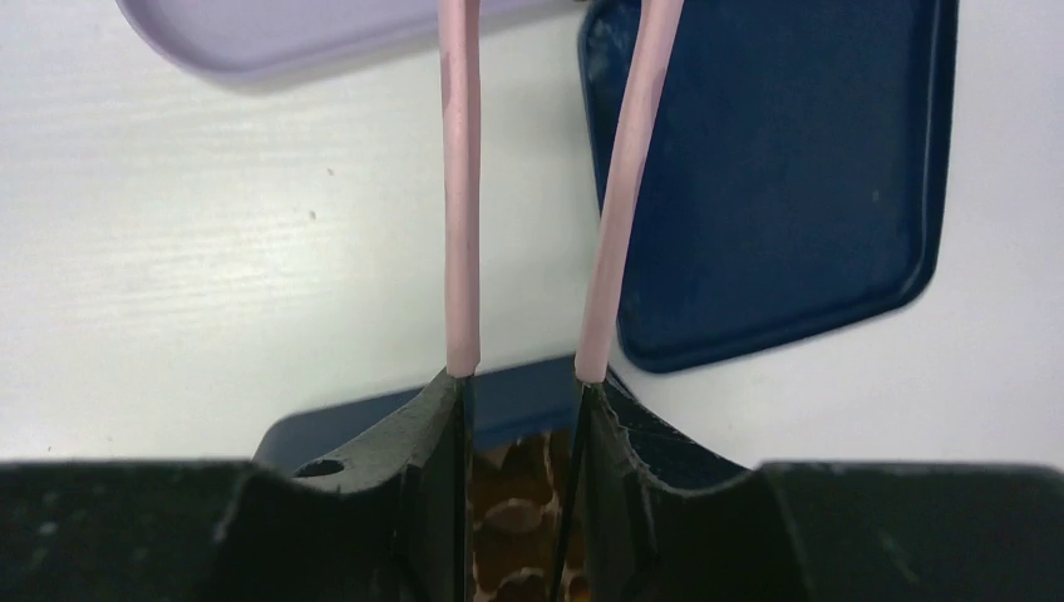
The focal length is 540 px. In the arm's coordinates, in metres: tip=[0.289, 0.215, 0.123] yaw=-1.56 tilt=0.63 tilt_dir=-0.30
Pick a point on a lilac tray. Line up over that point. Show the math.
Lilac tray: at (234, 40)
Spot straight below the gripper: (473, 268)
Error right in the picture: about -0.091 m
Error up in the picture: about 0.096 m
Picture right, in the arm's axes = (cos(yaw), sin(yaw)) = (cos(-1.56), sin(-1.56)) = (0.011, -1.000)
Picture up, in the arm's axes = (-sin(yaw), cos(yaw)) = (1.000, 0.011)
Move = error right * picture right + error up * picture up = -0.091 * (0.011, -1.000) + 0.096 * (1.000, 0.011) = (0.095, 0.092) m
Goal = tip + move = (0.289, 0.215) + (0.095, 0.092) = (0.384, 0.307) m
Length of the move = sqrt(0.095^2 + 0.092^2) = 0.132 m
Lined up before moving (within 0.02 m)? 0.132 >= 0.02, so no
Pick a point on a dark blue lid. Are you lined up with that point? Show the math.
Dark blue lid: at (788, 226)
Spot straight below the gripper: (473, 268)
Error right in the picture: about 0.164 m
Error up in the picture: about 0.015 m
Picture right, in the arm's axes = (cos(yaw), sin(yaw)) = (cos(-1.56), sin(-1.56)) = (0.011, -1.000)
Picture up, in the arm's axes = (-sin(yaw), cos(yaw)) = (1.000, 0.011)
Move = error right * picture right + error up * picture up = 0.164 * (0.011, -1.000) + 0.015 * (1.000, 0.011) = (0.017, -0.164) m
Goal = tip + move = (0.289, 0.215) + (0.017, -0.164) = (0.306, 0.051) m
Length of the move = sqrt(0.017^2 + (-0.164)^2) = 0.165 m
Lined up (within 0.02 m)? 0.165 >= 0.02, so no
